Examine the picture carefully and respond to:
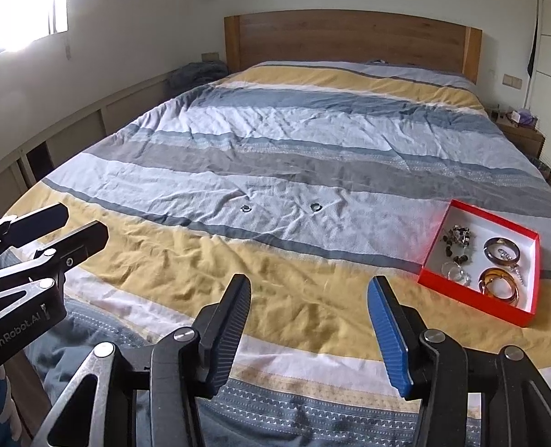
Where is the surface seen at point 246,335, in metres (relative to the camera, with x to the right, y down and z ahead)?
(-0.040, 0.145, 0.347)

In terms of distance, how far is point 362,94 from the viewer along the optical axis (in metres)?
1.253

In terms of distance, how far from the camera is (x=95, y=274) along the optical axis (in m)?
0.439

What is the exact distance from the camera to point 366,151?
753mm

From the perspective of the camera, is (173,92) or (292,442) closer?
(292,442)

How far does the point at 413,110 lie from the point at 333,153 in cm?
63.8

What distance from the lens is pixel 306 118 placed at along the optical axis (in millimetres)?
1003

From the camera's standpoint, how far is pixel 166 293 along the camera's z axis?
40.6 centimetres

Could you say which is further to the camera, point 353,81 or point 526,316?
point 353,81

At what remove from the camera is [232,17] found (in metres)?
1.682

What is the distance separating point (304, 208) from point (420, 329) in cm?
48.7

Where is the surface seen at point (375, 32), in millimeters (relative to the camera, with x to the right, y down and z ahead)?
(630, -1273, 1462)

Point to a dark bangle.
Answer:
(502, 251)

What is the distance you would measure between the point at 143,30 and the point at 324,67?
1352mm

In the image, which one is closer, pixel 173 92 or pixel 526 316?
pixel 526 316

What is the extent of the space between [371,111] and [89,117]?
1629 millimetres

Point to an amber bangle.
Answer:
[498,280]

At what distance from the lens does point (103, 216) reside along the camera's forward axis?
56.9 centimetres

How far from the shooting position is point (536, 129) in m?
1.206
